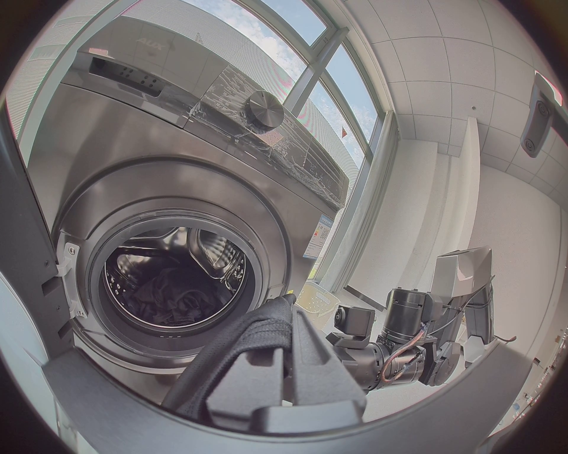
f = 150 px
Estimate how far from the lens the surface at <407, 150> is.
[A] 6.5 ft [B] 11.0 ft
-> A
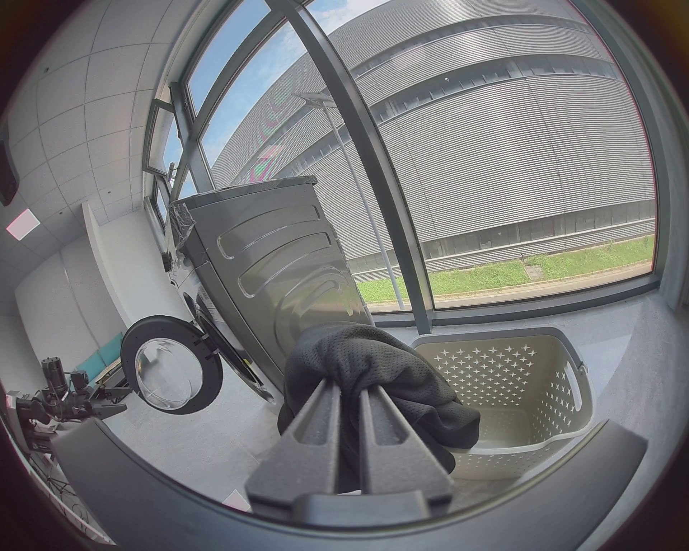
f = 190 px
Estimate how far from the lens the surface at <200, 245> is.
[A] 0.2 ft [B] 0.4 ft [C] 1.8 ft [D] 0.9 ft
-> D
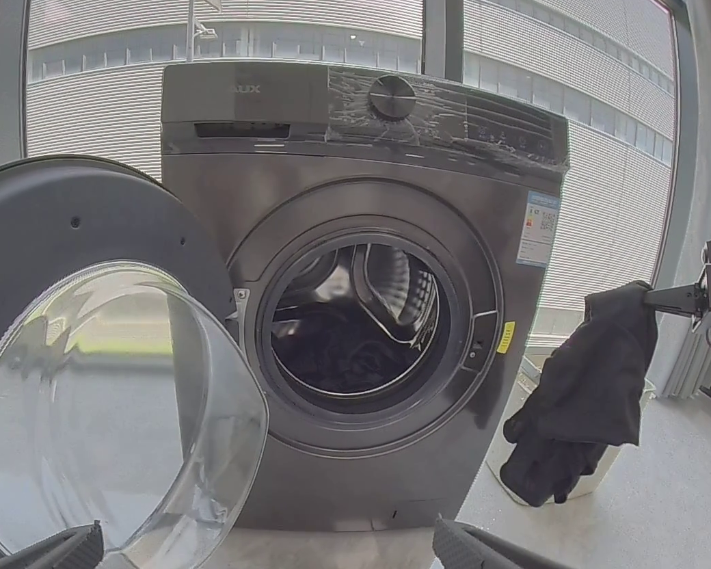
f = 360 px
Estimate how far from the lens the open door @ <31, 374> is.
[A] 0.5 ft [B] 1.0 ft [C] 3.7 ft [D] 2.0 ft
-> A
